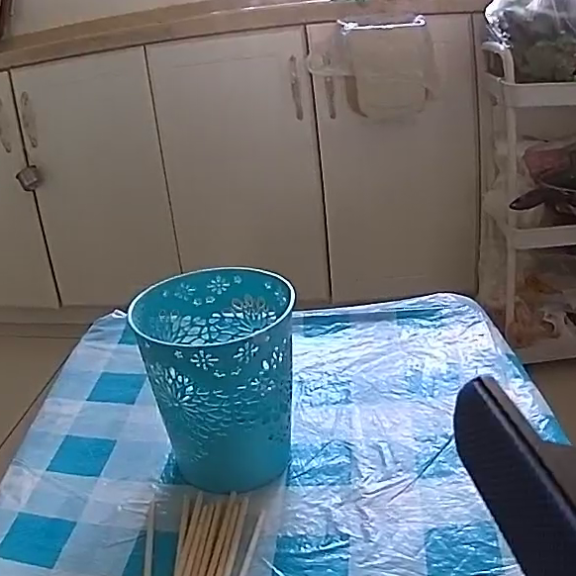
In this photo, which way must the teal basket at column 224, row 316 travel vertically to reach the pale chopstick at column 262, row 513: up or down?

down

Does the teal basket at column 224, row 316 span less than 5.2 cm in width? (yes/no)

no

